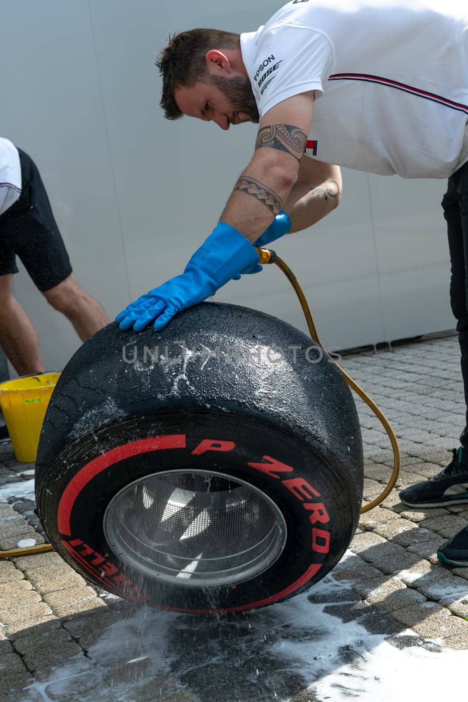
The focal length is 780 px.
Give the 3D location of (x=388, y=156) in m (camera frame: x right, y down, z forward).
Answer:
(0.50, -0.62, 2.49)

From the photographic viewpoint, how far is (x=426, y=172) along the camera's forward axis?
253cm

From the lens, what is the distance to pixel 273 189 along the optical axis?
2.16 metres

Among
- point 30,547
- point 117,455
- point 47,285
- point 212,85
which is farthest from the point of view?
point 47,285

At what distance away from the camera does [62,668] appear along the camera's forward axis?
2125 millimetres

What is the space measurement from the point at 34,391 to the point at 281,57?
2.26 meters

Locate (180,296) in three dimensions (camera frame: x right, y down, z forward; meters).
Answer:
(-0.14, -0.15, 2.07)

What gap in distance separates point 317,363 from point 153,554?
2.36 ft

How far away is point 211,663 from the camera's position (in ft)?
6.83

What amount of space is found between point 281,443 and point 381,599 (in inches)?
29.1

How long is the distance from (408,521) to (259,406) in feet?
3.96

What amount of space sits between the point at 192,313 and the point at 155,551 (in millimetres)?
701

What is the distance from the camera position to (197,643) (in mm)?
2196

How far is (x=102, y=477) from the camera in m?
1.96

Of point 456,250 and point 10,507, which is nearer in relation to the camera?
point 456,250

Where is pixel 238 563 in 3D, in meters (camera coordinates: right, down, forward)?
(0.01, 0.60, 2.21)

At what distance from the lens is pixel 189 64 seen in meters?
2.48

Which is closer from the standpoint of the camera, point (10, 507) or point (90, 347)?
point (90, 347)

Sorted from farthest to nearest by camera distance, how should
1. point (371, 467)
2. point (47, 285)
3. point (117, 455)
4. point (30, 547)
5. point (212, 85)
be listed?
1. point (47, 285)
2. point (371, 467)
3. point (30, 547)
4. point (212, 85)
5. point (117, 455)

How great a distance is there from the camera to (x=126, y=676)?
2.06m

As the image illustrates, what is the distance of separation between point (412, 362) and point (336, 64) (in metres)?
3.25

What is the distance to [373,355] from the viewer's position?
18.4 feet

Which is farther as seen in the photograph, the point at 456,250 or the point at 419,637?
the point at 456,250
